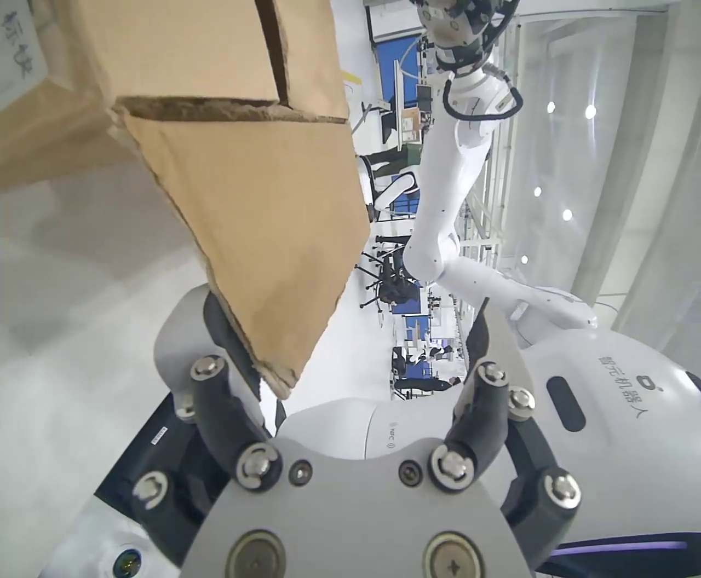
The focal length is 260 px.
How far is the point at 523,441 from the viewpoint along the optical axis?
7.5cm

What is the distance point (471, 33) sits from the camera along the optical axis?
25.7 cm

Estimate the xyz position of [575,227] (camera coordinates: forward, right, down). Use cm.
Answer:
(582.8, 504.9, -144.0)

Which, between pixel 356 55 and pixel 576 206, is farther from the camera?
pixel 576 206

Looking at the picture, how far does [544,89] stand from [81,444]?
767.1 centimetres

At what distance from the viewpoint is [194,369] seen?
7.6 cm

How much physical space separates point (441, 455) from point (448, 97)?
41.5 centimetres

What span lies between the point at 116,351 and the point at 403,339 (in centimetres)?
556.4

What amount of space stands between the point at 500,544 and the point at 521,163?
7.648 metres

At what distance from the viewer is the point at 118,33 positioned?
0.199 ft

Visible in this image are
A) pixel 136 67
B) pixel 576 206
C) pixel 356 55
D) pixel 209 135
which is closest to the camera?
pixel 136 67

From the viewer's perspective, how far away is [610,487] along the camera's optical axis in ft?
0.668

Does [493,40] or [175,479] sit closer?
[175,479]

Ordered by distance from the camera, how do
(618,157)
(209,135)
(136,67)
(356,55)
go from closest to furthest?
(136,67)
(209,135)
(356,55)
(618,157)

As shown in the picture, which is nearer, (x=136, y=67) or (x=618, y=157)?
(x=136, y=67)

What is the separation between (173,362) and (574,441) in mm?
336

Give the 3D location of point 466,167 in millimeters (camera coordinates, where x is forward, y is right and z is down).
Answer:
(412, 175, -194)

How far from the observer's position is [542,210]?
6248 mm

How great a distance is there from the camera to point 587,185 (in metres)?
5.253

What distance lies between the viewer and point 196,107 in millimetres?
90

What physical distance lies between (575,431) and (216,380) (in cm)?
32.9

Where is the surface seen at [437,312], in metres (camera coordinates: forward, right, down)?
(5.421, 1.674, 0.469)

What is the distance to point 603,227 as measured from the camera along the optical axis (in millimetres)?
5251
